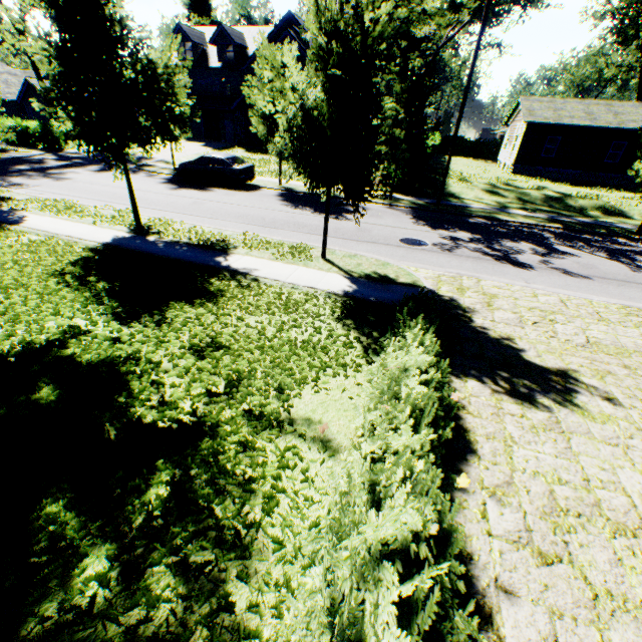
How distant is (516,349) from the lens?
6316 mm

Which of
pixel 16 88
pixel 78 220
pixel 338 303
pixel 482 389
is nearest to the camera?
pixel 482 389

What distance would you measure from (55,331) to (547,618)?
22.3ft

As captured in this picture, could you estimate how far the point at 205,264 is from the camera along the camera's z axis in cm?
884

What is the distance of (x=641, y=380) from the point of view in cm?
572

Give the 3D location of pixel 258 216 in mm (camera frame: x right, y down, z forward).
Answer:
(-2733, -4569, 13992)

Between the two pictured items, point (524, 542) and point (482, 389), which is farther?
point (482, 389)

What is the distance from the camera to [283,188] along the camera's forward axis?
19719mm

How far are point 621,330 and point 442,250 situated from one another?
568cm

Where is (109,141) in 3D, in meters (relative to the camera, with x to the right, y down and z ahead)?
(-6.80, -5.77, 10.34)

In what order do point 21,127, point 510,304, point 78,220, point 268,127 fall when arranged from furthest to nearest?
point 21,127, point 268,127, point 78,220, point 510,304

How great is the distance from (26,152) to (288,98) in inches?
1199

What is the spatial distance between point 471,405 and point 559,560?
2.00m

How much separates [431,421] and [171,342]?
4.00 metres

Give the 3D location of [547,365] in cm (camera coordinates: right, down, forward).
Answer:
(413, 82, 587)

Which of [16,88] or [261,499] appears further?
[16,88]

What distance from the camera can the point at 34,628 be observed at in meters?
1.89

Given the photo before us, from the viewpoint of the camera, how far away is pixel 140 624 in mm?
1979

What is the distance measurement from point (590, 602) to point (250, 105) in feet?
130

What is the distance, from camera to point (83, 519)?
97.6 inches

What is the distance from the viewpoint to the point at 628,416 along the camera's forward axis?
4738mm

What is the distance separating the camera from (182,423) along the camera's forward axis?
342 cm

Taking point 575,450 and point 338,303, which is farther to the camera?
point 338,303
